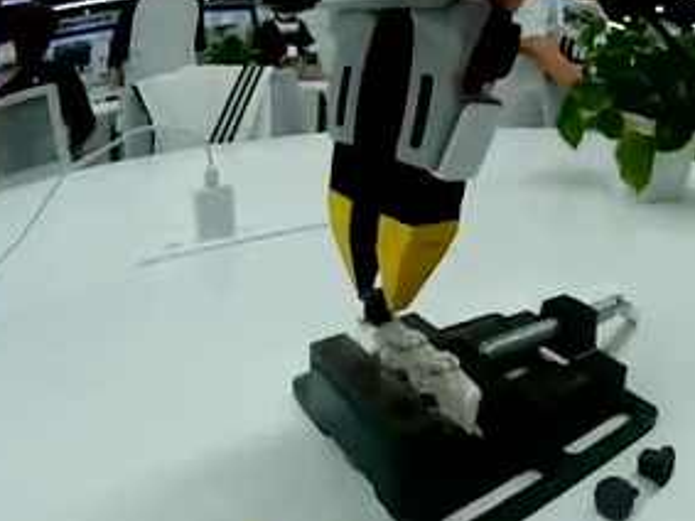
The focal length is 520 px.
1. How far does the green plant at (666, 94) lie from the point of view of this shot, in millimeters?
Maybe 612mm.
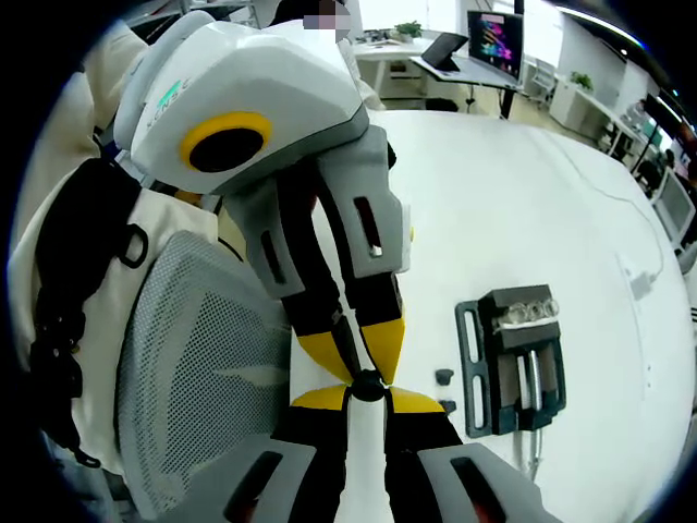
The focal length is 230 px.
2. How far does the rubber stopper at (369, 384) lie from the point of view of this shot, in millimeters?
Maybe 114mm.
